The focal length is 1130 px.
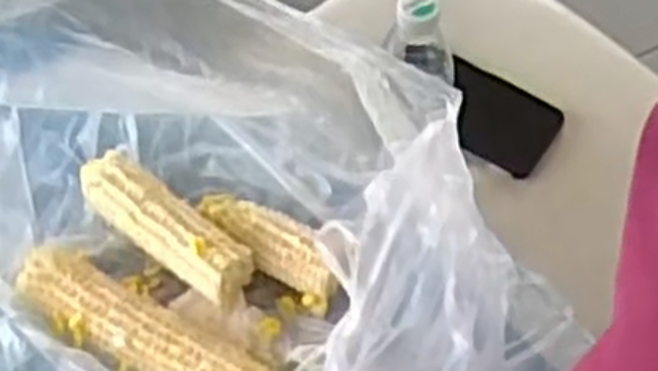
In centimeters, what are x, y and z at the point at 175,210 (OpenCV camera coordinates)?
(-8.1, 1.3, 60.7)

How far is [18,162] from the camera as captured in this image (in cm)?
65.1

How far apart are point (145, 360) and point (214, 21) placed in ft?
0.58

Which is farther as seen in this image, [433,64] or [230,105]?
[433,64]

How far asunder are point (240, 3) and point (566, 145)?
0.50m

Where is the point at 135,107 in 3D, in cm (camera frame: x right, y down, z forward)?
(-10.0, -4.1, 59.9)

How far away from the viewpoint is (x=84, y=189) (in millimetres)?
632

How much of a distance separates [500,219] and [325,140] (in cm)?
37.3

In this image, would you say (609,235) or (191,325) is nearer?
(191,325)

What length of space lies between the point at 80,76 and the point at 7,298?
0.12m

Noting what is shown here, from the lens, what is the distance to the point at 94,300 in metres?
0.59

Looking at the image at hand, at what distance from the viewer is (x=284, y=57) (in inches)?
24.12

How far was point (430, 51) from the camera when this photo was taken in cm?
89.7

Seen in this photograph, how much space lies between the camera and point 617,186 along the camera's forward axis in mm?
992

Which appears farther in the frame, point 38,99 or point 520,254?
point 520,254

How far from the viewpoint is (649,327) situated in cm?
32.5

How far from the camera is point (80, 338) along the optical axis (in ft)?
1.92

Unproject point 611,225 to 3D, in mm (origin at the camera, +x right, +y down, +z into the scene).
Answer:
(248, 35, 979)

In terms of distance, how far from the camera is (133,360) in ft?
1.89

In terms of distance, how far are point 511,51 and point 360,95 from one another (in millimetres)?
490

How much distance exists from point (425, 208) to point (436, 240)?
1.6 cm
